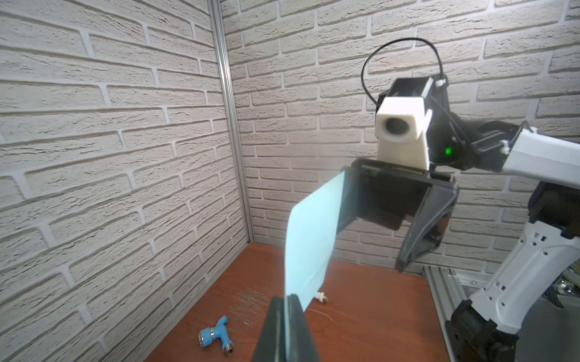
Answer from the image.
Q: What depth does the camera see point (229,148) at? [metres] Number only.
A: 0.834
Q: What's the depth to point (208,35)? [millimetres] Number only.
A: 705
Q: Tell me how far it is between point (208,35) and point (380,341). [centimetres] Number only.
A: 101.6
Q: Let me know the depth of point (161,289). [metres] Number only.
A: 0.597
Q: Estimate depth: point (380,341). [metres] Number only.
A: 0.512
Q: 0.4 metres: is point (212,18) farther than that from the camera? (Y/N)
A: Y
